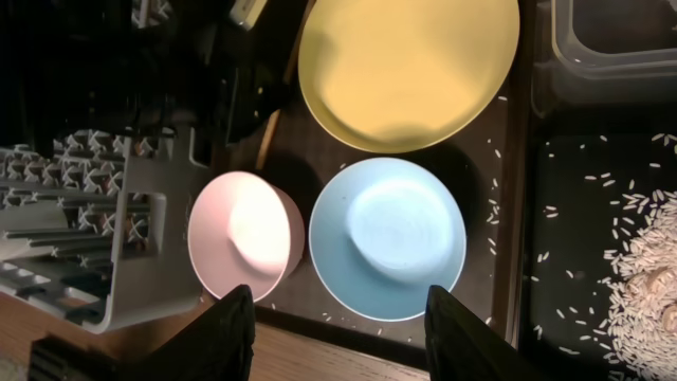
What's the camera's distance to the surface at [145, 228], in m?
0.331 m
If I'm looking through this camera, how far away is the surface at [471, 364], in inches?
2.6 in
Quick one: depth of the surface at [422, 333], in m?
0.281 m
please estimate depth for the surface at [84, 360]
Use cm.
47.0 cm
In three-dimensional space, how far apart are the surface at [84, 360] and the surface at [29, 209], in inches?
8.6 in
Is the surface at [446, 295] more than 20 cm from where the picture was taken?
No
